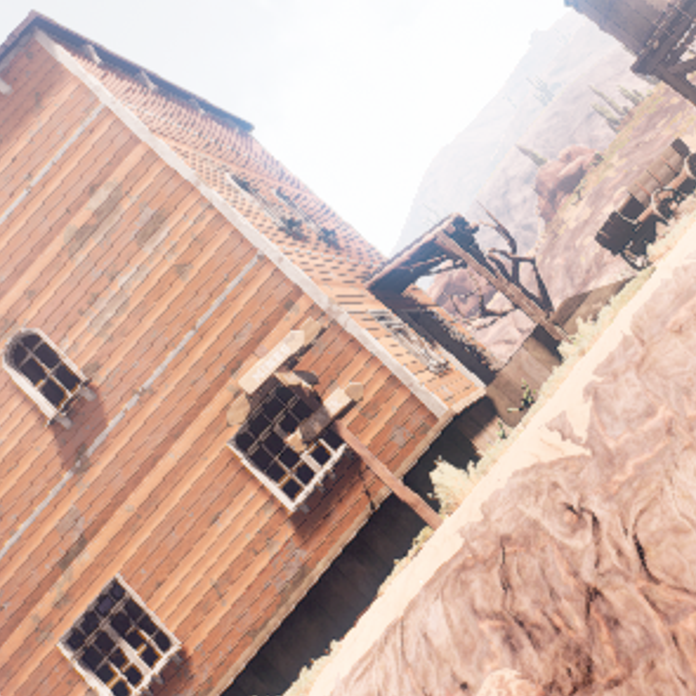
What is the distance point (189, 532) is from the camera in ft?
44.3

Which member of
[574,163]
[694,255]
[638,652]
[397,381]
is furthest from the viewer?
[574,163]

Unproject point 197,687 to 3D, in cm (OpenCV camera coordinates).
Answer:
(-204, 489, 1350)

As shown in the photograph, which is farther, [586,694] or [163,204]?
[163,204]

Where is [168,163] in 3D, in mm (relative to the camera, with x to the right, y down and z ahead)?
(-2969, -3214, 13383)

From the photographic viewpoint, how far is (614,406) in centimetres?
596

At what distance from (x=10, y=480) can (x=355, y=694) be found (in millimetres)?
9115

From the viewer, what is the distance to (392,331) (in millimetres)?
14299

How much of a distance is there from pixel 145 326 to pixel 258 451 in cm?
280

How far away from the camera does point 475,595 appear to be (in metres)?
6.39

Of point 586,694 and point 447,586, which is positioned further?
point 447,586

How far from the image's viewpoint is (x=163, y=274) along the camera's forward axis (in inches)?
531

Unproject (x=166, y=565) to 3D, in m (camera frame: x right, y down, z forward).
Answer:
(-2.62, 3.17, 13.63)

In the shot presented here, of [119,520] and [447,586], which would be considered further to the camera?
[119,520]

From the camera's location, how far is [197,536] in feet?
44.1

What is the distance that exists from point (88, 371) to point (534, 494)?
9544 mm

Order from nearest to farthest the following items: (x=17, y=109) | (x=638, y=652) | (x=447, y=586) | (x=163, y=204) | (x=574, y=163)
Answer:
(x=638, y=652)
(x=447, y=586)
(x=163, y=204)
(x=17, y=109)
(x=574, y=163)

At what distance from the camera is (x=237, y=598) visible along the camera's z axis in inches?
522

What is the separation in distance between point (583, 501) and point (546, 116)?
223ft

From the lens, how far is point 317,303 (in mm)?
12620

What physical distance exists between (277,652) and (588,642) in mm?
8531

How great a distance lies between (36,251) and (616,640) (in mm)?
11981

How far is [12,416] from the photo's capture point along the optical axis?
14.5 m
